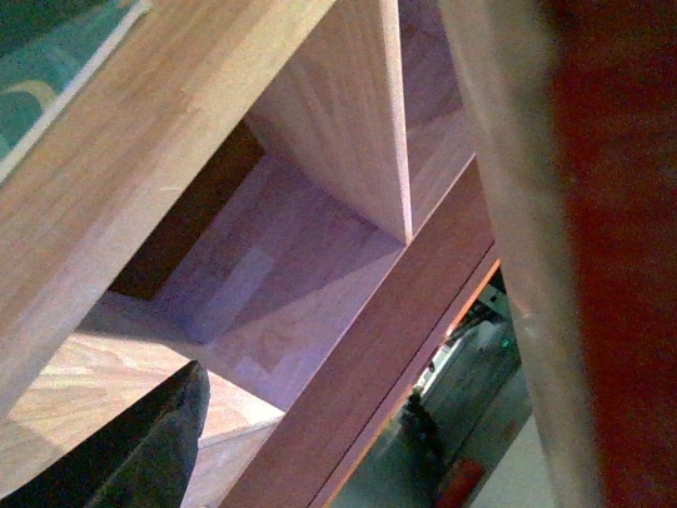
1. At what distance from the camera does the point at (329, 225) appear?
It's 79.9 cm away.
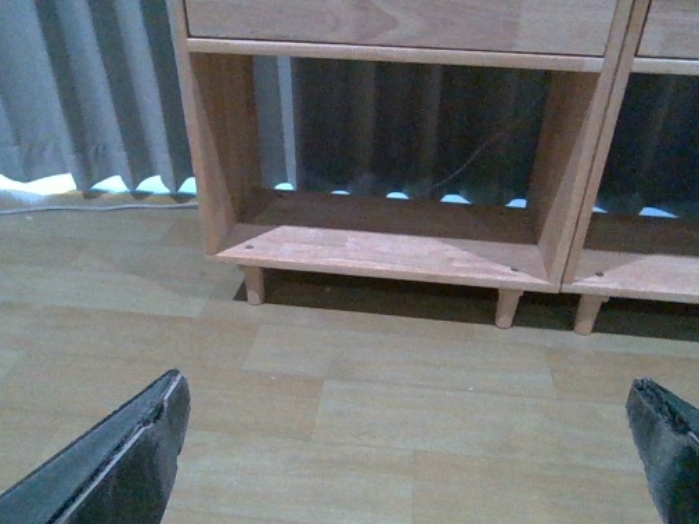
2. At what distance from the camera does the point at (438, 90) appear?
It's 111.8 cm away.
